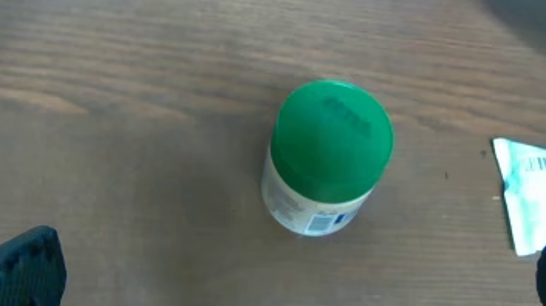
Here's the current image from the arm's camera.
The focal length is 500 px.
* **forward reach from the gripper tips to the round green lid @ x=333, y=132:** 16.0 cm
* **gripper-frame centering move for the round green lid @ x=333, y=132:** 1.9 cm right / 7.2 cm down
